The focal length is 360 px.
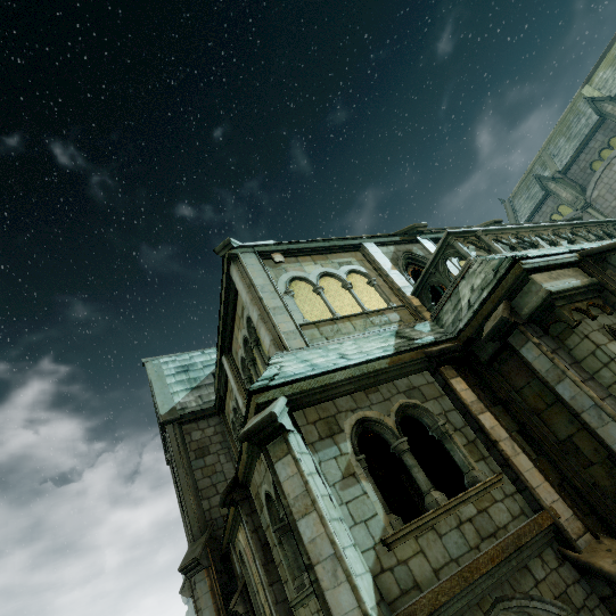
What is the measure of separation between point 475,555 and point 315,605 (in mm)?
2597

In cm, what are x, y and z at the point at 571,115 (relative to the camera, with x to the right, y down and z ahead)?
(2538, -1848, 3552)

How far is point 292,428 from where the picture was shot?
5.63 metres

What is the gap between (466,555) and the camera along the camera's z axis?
509 centimetres

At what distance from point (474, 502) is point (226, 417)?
12.3 meters

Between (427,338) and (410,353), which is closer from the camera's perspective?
(410,353)

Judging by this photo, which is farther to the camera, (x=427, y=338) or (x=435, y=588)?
(x=427, y=338)

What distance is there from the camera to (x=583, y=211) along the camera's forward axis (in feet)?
93.9

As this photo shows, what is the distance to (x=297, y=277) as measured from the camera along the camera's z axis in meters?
10.7

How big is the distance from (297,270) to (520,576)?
8538mm

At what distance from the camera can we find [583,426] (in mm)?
5965

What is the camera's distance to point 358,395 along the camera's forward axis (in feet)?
22.2

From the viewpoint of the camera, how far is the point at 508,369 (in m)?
7.41

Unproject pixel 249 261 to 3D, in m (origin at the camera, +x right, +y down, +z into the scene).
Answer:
(-1.64, -1.31, 10.53)

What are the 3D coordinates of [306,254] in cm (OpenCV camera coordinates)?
(-3, -167, 1166)

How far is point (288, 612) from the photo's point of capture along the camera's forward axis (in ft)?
21.8

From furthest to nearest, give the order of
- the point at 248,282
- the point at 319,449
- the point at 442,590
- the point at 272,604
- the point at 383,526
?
the point at 248,282 → the point at 272,604 → the point at 319,449 → the point at 383,526 → the point at 442,590

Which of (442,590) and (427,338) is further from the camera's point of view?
(427,338)

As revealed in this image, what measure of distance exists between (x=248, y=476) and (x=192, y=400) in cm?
1032

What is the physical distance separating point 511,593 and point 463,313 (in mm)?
5183

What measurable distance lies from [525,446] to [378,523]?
3.62 metres

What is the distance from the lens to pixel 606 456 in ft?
19.5

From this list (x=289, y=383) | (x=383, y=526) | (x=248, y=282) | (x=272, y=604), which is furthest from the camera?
(x=248, y=282)
